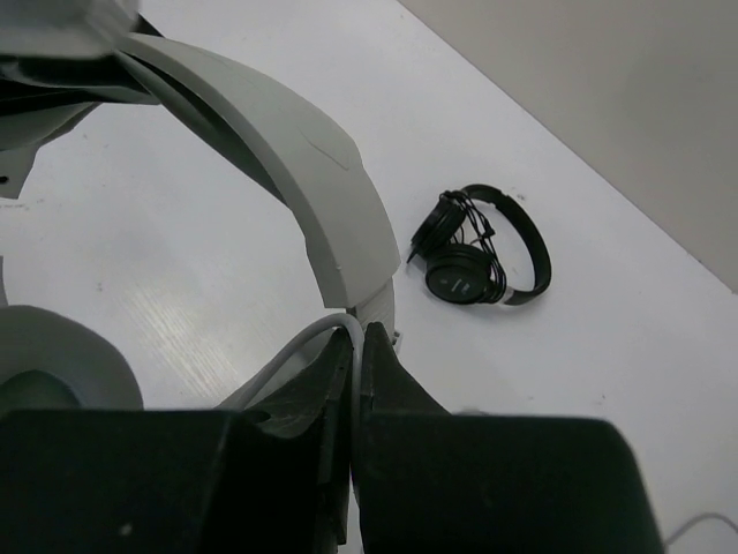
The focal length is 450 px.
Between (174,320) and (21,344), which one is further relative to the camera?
(174,320)

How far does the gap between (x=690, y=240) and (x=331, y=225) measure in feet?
2.15

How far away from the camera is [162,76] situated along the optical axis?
0.421 ft

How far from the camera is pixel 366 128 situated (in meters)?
0.60

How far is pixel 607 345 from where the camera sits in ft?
1.72

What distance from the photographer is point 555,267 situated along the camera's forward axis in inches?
22.02

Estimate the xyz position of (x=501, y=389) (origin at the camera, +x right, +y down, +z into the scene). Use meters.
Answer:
(0.126, 0.120, 0.468)

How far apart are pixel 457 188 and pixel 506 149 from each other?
0.12 m

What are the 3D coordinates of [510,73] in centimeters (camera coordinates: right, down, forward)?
(19.7, -30.1, 67.5)

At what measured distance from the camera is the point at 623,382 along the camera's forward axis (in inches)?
19.86

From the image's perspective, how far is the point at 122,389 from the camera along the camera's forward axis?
0.711 feet

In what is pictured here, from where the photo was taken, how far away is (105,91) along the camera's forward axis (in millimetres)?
152

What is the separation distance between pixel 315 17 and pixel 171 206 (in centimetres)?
39.5

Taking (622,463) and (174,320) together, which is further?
(174,320)

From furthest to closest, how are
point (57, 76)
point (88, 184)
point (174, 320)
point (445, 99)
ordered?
1. point (445, 99)
2. point (88, 184)
3. point (174, 320)
4. point (57, 76)

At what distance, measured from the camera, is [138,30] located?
14.7cm

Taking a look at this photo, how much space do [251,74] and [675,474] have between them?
55.1 cm
